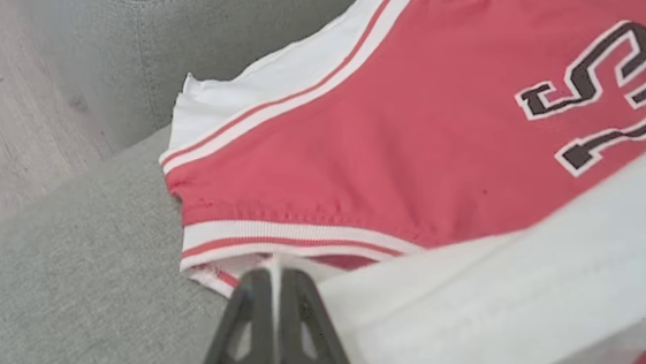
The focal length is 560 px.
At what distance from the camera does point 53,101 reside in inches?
34.59

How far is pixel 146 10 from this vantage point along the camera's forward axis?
431 millimetres

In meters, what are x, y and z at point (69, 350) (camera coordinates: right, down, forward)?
(-0.092, 0.061, 0.193)

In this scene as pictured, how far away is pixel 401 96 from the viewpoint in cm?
24.9

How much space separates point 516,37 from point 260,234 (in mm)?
152

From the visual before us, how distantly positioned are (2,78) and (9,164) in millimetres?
218

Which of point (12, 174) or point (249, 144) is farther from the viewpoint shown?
point (12, 174)

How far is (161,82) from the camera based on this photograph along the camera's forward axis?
0.448m

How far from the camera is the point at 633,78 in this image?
0.236 metres

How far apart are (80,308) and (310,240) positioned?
0.094 metres

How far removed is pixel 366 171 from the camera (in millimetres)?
221

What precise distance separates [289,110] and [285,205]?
6.0 cm

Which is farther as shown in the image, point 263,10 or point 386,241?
point 263,10

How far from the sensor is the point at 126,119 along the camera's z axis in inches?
19.06

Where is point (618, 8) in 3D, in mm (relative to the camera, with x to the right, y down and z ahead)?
(132, -77, 271)

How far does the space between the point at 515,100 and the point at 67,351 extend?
0.655ft

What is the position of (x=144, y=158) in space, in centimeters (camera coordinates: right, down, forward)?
(-8.9, -1.2, 27.8)

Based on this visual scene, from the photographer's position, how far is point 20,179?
77.9cm

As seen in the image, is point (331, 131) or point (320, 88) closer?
point (331, 131)

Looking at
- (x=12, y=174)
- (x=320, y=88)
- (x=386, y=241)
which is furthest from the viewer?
(x=12, y=174)

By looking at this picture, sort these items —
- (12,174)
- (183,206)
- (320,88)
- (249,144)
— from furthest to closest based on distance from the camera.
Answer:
(12,174) → (320,88) → (249,144) → (183,206)

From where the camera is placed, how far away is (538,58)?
0.841 ft

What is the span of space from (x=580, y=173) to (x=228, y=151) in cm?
13.7
